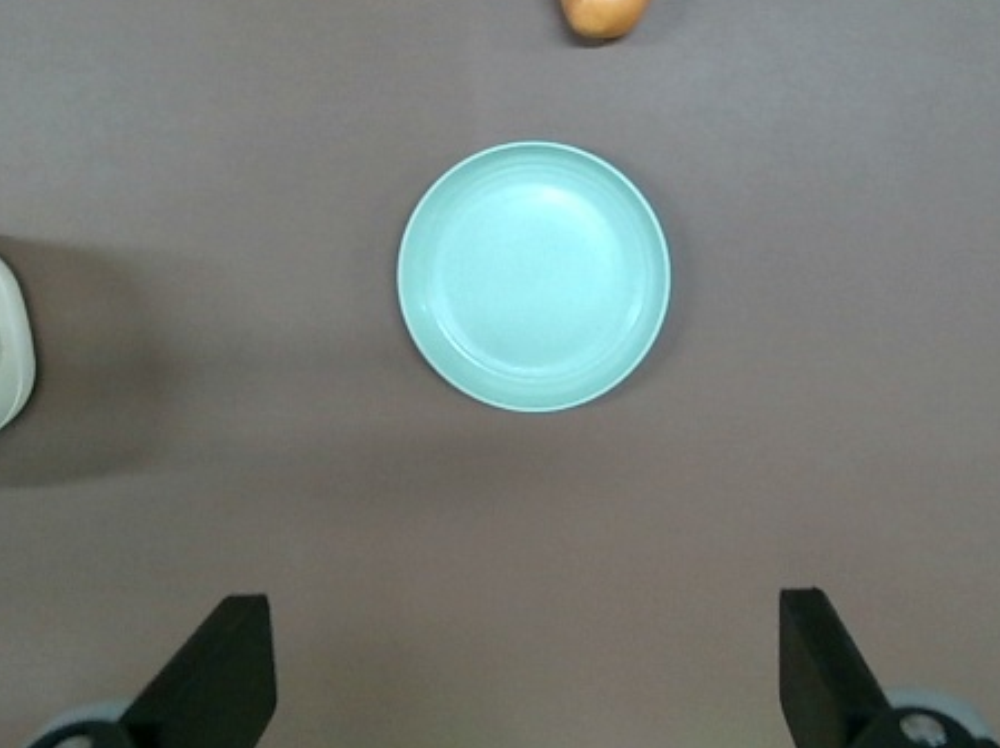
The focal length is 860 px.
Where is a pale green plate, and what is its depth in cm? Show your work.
Location: (531, 270)
Endpoints: (399, 277), (669, 277)
Span in pixels = 669 - 399 = 270 px
Actual span ≈ 19.7 cm
Depth = focal length * actual span / span in pixels = 860 * 19.7 / 270 = 62.7 cm
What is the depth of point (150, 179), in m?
0.644
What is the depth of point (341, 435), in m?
0.667
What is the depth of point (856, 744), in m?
0.095
